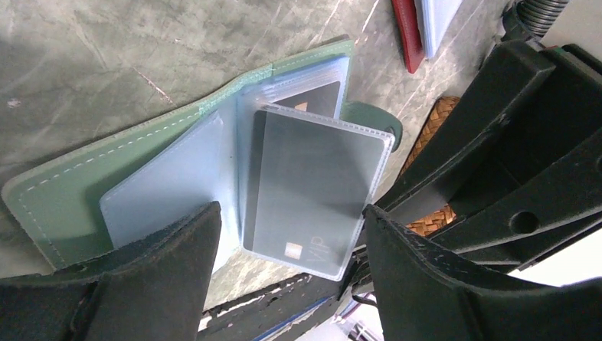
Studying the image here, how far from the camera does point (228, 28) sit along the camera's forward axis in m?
0.120

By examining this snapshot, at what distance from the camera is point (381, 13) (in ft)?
0.631

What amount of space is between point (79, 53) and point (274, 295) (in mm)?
248

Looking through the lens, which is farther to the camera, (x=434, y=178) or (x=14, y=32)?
(x=434, y=178)

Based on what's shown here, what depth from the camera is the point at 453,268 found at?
3.01 inches

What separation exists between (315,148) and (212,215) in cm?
5.0

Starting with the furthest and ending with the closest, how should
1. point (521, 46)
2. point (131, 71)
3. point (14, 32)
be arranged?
point (521, 46) → point (131, 71) → point (14, 32)

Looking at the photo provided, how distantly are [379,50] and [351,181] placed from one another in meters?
0.116

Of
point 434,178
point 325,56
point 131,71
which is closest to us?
point 131,71

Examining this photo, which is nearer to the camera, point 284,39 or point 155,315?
point 155,315

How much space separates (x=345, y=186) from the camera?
0.140 meters

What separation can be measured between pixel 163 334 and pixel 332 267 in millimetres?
95

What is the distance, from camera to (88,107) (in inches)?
3.84

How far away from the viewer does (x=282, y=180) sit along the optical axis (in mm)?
148

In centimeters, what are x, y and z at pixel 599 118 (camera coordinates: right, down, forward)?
(10.6, -1.8, 11.4)

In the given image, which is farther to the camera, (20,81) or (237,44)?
(237,44)

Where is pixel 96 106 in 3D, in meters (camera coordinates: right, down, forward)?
(-0.061, -0.019, 0.099)

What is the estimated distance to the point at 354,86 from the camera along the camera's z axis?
21.2 centimetres

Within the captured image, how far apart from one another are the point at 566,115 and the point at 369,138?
0.076m

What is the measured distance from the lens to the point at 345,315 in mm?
603

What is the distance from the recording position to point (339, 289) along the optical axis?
1.515ft

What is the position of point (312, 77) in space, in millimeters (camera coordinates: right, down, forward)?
(6, -46, 162)

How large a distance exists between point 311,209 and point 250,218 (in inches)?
1.31
